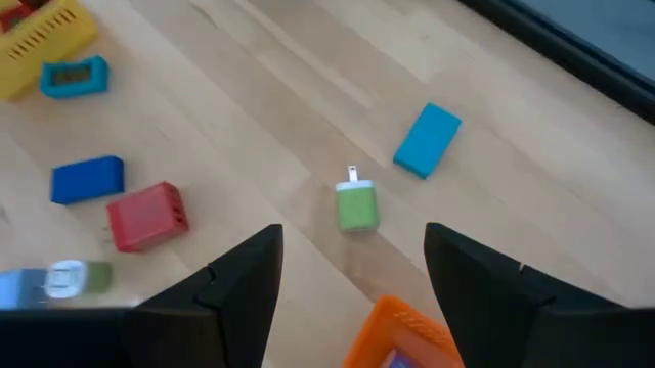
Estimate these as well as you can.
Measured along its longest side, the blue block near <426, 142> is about 6.3 centimeters.
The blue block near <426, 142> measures 3.5 centimeters across.
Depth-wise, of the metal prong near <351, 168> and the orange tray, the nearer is the orange tray.
